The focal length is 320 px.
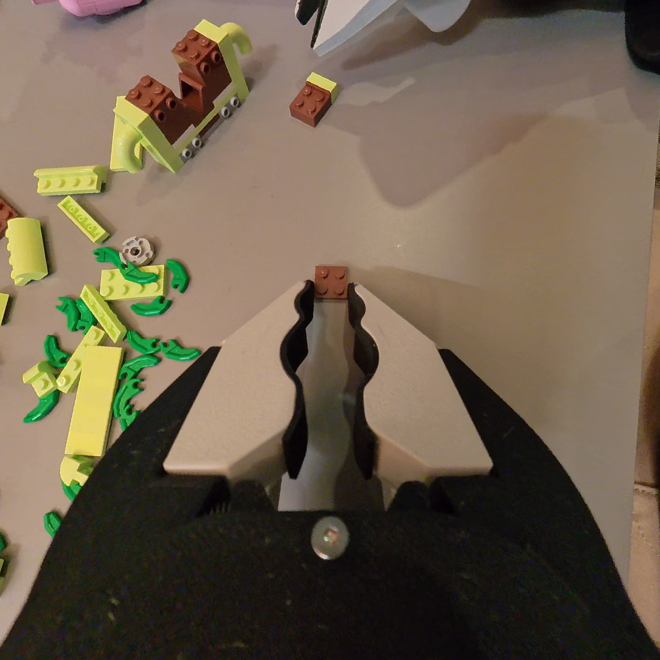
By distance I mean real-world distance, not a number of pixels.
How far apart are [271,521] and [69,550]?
3.3 centimetres

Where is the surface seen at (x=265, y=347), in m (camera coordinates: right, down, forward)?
(-0.019, 0.005, 0.096)

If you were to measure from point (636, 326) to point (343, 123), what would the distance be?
17.5 centimetres

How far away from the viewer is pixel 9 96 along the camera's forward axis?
0.625ft

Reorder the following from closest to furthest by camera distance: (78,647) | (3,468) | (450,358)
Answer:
(78,647) → (450,358) → (3,468)

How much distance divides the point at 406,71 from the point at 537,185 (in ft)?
0.322

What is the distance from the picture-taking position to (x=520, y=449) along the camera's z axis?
6.8 centimetres

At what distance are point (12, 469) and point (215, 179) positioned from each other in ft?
0.549

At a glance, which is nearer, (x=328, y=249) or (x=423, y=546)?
(x=423, y=546)

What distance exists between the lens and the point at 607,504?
12.9 cm

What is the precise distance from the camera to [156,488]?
2.44 inches

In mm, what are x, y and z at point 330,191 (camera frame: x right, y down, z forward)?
(0, -73, 165)

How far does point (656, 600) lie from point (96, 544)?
0.204 metres

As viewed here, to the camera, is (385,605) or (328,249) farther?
(328,249)

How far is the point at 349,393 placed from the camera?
145 mm

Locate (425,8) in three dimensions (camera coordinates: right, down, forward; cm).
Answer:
(4.5, -15.2, 14.4)

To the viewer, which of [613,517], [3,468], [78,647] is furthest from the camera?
[3,468]

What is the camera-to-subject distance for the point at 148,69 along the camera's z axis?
0.188 metres

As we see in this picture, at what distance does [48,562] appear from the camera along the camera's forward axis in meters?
0.056

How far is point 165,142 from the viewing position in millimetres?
158

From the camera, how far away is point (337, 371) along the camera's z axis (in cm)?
14.8

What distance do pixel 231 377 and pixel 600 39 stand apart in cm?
26.5
